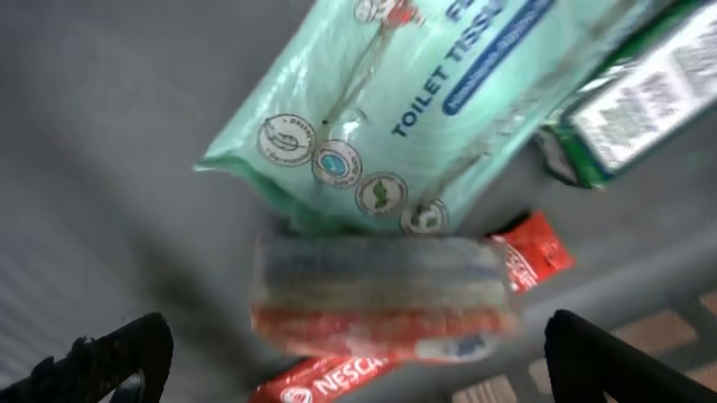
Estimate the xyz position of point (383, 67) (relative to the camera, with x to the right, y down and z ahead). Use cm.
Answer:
(0.5, -3.1, 8.2)

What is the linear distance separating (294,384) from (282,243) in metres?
0.094

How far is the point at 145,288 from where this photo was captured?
144 millimetres

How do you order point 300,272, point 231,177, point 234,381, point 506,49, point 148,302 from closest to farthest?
point 506,49, point 300,272, point 231,177, point 148,302, point 234,381

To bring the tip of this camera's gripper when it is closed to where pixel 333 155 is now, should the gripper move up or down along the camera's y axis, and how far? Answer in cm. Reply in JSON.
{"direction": "up", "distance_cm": 4.6}

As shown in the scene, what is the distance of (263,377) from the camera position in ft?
0.567

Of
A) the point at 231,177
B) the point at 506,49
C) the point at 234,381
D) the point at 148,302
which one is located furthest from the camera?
the point at 234,381

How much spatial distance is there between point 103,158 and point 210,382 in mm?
115

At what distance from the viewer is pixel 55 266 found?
13.7 centimetres

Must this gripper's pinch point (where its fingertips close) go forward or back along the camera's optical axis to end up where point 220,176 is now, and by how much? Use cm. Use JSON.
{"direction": "forward", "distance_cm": 3.0}

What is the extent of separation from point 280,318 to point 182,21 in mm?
88

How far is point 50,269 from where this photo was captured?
13.7 centimetres

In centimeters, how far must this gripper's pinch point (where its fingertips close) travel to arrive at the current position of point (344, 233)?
2.7

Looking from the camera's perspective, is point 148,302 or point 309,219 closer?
point 309,219

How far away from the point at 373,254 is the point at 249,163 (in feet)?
0.135

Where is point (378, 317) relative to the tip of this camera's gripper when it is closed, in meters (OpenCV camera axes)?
(0.006, -0.004, -0.001)

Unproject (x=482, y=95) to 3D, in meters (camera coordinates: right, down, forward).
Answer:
(0.028, -0.025, 0.084)

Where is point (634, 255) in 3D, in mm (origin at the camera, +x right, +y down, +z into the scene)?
(116, 23, 152)

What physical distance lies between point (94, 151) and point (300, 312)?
8.8cm

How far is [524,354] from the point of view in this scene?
160 mm

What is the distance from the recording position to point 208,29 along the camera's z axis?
10.4cm

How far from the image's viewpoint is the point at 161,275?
0.142 m

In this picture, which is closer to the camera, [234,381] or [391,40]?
[391,40]

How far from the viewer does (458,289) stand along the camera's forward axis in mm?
97

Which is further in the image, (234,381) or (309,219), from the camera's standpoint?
(234,381)

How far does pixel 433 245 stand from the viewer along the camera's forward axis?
0.332 feet
